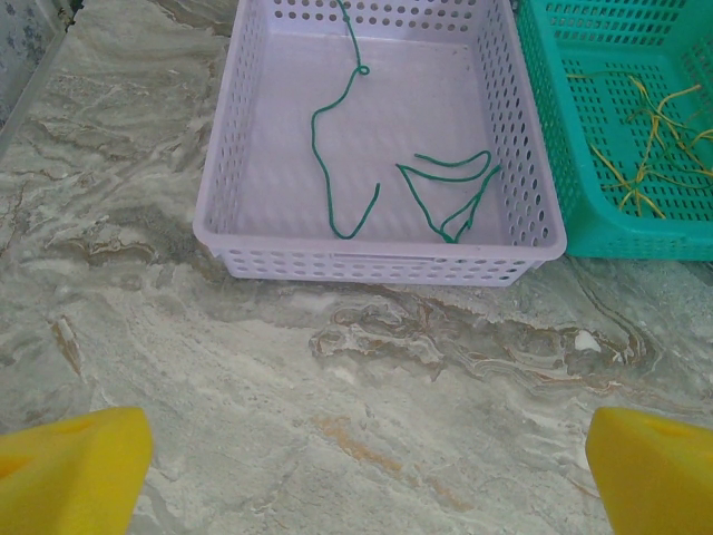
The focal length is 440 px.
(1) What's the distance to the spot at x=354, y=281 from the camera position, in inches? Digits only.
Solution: 14.2
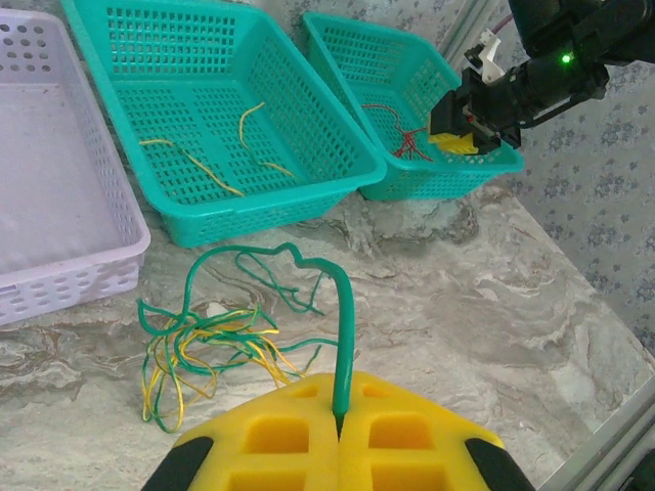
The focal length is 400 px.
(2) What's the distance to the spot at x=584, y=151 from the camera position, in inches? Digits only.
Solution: 27.2
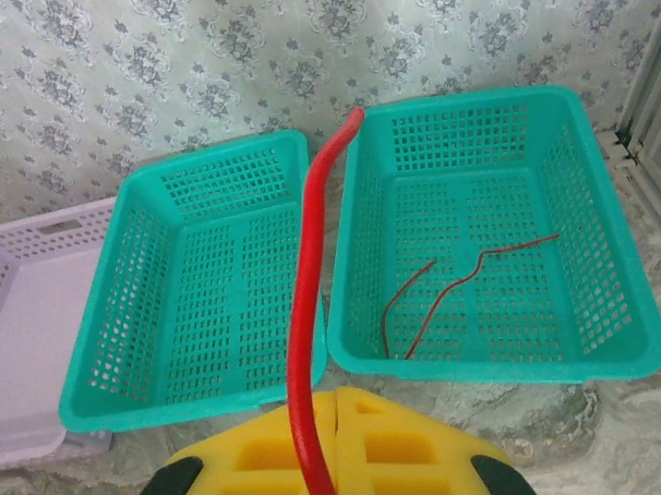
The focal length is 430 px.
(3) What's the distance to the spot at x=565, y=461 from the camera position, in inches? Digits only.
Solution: 14.6
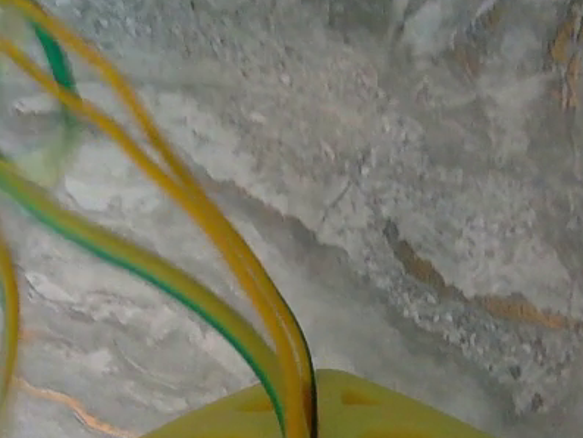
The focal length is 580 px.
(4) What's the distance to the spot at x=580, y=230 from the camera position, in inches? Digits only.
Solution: 4.1
